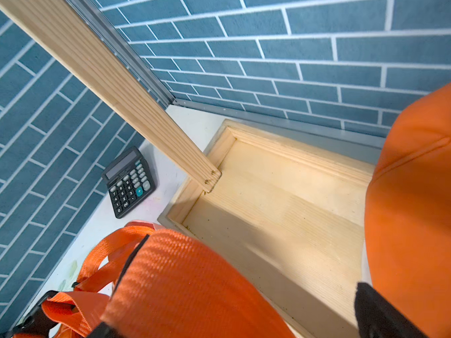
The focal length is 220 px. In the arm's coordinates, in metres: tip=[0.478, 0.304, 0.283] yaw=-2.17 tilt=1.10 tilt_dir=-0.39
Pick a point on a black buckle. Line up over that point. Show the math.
Black buckle: pixel (37, 324)
Where the gripper would land: (247, 294)
Gap right in the picture ~ -0.334 m
Gap up in the picture ~ -0.008 m
Picture right, in the arm's axes = (cos(yaw), sin(yaw)) = (cos(-2.17), sin(-2.17)) = (-0.564, -0.826)
Picture up, in the arm's axes = (-sin(yaw), cos(yaw)) = (0.826, -0.564)
Move = gap right * picture right + gap up * picture up = -0.334 * (-0.564, -0.826) + (-0.008) * (0.826, -0.564) = (0.182, 0.280) m
Target = tip + move = (0.478, 0.304) + (0.182, 0.280) = (0.660, 0.584) m
Length of the move = sqrt(0.182**2 + 0.280**2) = 0.334 m
Lined up before the move (within 0.02 m)? 0.334 >= 0.02, so no
